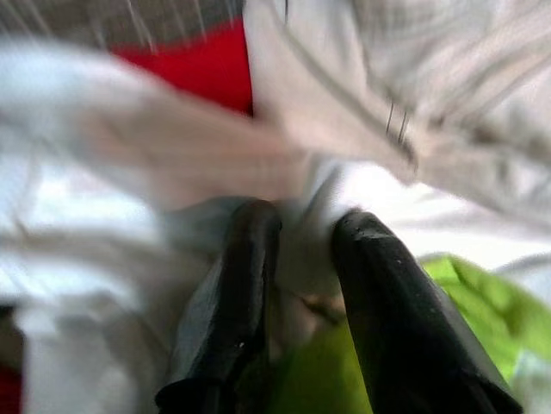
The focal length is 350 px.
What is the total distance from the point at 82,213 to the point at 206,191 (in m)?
0.036

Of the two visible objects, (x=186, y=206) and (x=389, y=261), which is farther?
(x=186, y=206)

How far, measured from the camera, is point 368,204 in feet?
0.347

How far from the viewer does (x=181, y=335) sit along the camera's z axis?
0.199 ft

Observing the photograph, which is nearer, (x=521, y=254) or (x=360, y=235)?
(x=360, y=235)

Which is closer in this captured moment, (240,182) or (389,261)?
(389,261)

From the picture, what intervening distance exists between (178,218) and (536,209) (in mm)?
117

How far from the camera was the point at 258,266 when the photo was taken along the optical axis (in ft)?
0.229

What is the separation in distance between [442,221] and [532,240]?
0.027 metres

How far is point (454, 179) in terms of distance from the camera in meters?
0.133

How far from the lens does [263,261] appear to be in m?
0.073

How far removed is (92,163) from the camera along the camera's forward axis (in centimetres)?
9.8

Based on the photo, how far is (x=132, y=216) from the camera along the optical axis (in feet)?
0.334

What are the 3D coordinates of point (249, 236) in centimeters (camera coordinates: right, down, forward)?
(-0.6, 0.8, 8.1)

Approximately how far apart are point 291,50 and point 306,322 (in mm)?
111

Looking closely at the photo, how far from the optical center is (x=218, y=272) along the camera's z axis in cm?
6.8

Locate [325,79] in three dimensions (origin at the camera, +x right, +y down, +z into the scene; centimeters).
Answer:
(2.2, -5.2, 15.0)

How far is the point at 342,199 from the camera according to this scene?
0.101m

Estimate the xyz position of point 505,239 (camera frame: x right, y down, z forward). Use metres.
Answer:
(0.080, 0.013, 0.120)

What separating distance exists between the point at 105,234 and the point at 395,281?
80 mm

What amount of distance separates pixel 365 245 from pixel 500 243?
0.243 feet
